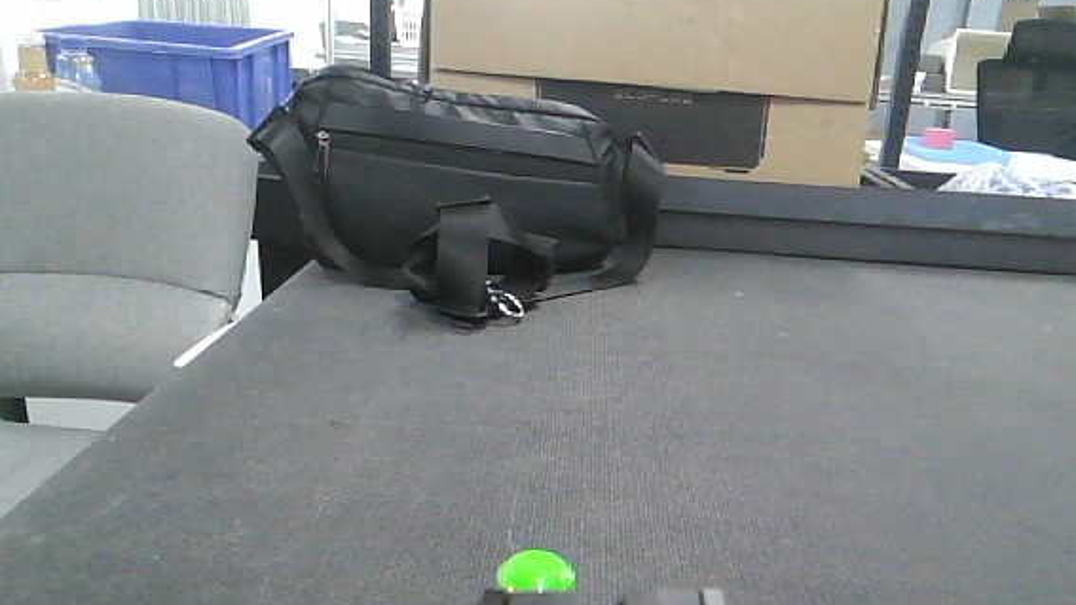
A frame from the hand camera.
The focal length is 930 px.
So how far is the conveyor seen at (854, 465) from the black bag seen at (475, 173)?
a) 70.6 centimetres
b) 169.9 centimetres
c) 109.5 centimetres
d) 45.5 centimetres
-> d
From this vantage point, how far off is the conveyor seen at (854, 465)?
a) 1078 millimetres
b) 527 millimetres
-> b
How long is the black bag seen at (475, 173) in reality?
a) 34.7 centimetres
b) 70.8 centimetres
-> a
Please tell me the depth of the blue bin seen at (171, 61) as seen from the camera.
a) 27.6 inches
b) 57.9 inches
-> b
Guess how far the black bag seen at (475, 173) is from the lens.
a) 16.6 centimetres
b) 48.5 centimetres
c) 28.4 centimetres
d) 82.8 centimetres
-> d
